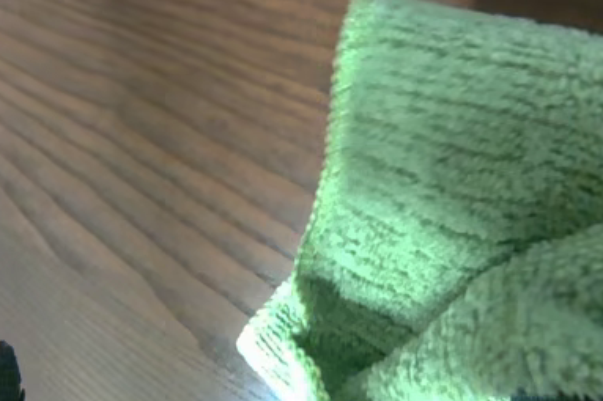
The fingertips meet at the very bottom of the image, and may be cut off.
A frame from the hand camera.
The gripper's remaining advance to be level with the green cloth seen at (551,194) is 0.4in.
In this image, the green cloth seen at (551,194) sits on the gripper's right.
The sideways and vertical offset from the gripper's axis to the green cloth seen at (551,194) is 2.0in to the right and 1.4in up.
